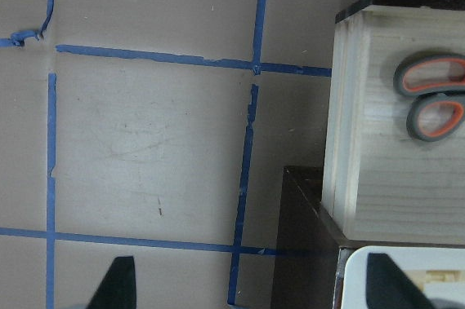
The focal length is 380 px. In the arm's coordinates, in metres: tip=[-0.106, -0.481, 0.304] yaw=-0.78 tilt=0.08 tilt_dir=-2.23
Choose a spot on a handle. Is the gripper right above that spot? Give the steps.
Handle: pixel (426, 74)
Where the gripper would land: (226, 129)
Offset right in the image: about 0.178 m
Offset up in the image: about 0.069 m
Image right, in the arm's axes = (cos(yaw), sin(yaw)) = (cos(-0.78), sin(-0.78)) = (0.711, -0.703)
Image up, in the arm's axes = (-sin(yaw), cos(yaw)) = (0.703, 0.711)
Move = offset right * image right + offset up * image up = 0.178 * (0.711, -0.703) + 0.069 * (0.703, 0.711) = (0.175, -0.076) m
Goal = tip + move = (-0.106, -0.481) + (0.175, -0.076) = (0.069, -0.557) m
Length of the move = sqrt(0.175^2 + (-0.076)^2) = 0.191 m
Lined up (within 0.02 m)? 0.191 >= 0.02, so no
